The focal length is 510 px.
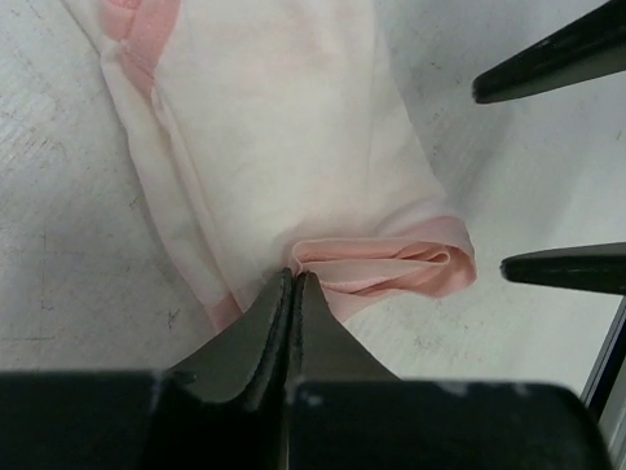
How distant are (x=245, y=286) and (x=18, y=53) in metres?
0.082

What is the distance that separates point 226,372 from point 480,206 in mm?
156

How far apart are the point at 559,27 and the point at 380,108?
120mm

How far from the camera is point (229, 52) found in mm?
136

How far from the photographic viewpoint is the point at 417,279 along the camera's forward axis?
0.517ft

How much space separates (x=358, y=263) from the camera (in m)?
0.152

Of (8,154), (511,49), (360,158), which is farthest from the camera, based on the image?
(511,49)

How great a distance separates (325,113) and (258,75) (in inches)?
0.91

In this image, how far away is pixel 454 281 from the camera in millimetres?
160

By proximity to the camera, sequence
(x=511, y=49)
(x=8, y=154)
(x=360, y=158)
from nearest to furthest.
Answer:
(x=8, y=154), (x=360, y=158), (x=511, y=49)

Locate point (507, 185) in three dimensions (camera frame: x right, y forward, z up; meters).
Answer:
(0.082, 0.214, 0.021)

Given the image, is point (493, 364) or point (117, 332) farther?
point (493, 364)

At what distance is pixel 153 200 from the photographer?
0.452 feet

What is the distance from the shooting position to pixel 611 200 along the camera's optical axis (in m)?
0.252

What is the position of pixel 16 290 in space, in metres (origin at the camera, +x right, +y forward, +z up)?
(-0.074, 0.127, -0.014)

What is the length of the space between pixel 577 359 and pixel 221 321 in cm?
18.2

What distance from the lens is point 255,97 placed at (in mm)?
140

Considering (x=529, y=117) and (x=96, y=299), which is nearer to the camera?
(x=96, y=299)

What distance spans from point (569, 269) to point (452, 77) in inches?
3.98

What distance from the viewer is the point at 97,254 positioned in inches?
5.34

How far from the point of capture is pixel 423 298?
19.3cm

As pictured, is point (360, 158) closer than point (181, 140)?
No

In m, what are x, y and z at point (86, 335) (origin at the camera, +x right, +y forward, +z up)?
(-0.060, 0.135, -0.027)
